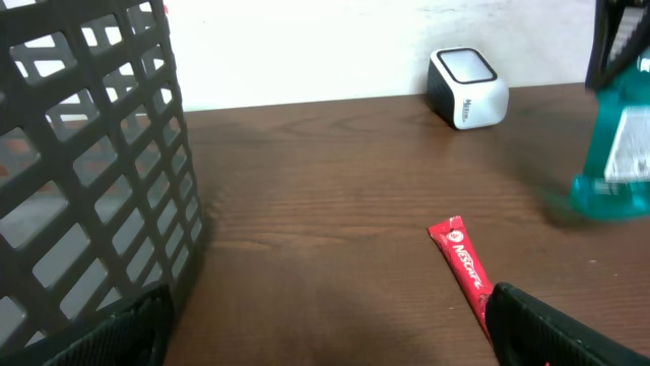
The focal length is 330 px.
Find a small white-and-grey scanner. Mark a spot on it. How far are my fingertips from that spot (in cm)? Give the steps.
Where the fingertips would meet: at (323, 300), depth ≈ 9.5 cm
Small white-and-grey scanner: at (468, 93), depth ≈ 45.4 cm
Ahead = object depth - fingertip depth = 45.4 - 9.5 = 35.9 cm
Right of the fingertips ≈ 19.7 cm
Down from the fingertips ≈ -15.9 cm
Total distance = √(ahead² + right² + down²) = √(35.9² + 19.7² + (-15.9)²) = 43.9 cm
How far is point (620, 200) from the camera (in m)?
0.273
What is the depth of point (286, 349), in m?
0.243
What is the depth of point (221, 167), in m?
0.438
